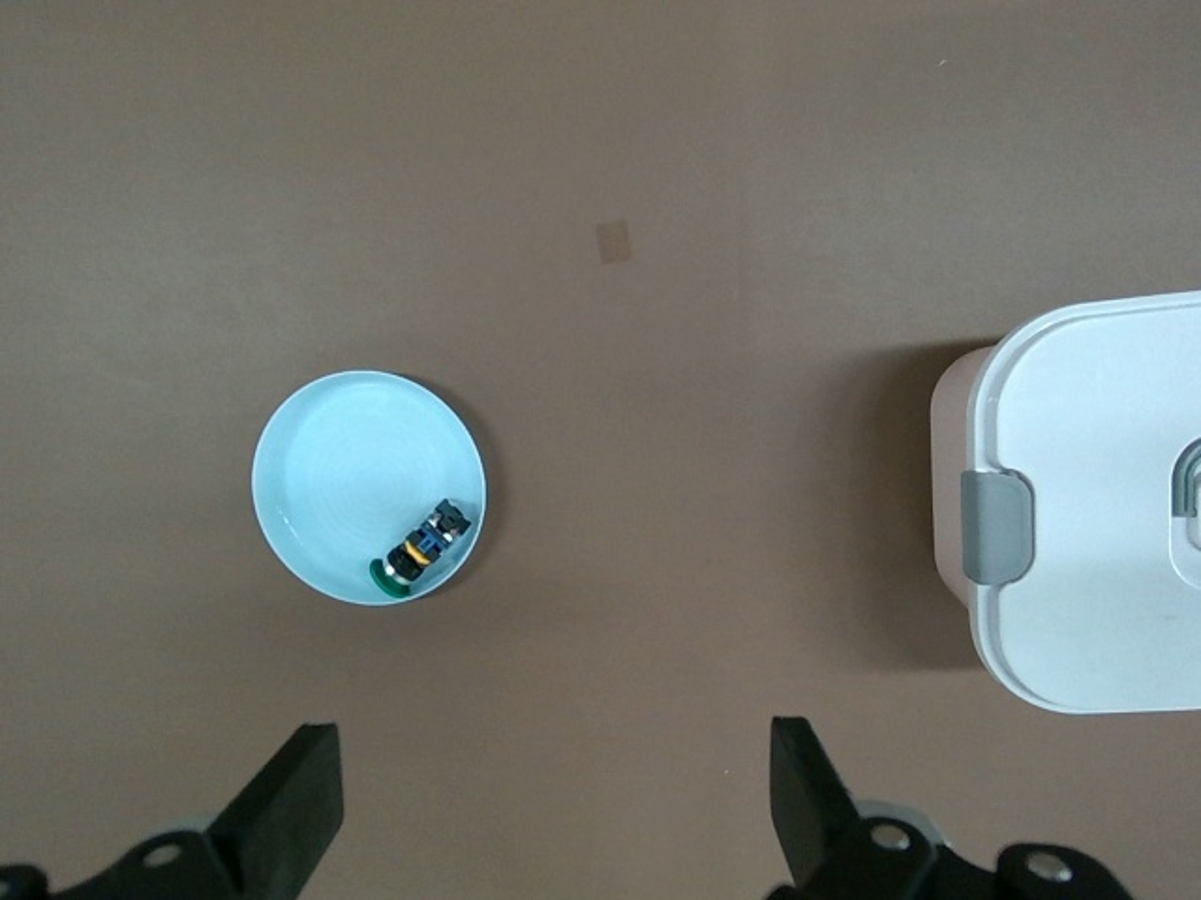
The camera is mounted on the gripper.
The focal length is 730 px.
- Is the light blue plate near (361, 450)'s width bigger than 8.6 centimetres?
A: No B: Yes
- B
